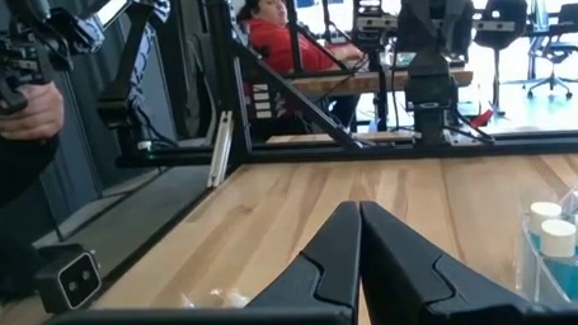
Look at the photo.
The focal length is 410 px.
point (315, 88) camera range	1.7 m
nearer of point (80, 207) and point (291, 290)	point (291, 290)
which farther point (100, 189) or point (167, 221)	point (100, 189)
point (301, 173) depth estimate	0.7 m
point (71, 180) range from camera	2.8 m
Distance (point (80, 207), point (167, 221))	2.5 m
